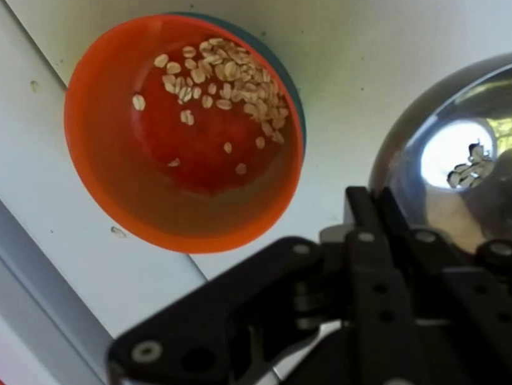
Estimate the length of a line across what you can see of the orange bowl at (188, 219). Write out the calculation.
Physical size: about 11.7 cm
Opposite edges: (184, 14), (184, 252)
Size in the image = 252 - 14 = 238 px
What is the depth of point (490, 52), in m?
0.253
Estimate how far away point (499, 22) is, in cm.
24.8
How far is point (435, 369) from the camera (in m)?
0.083
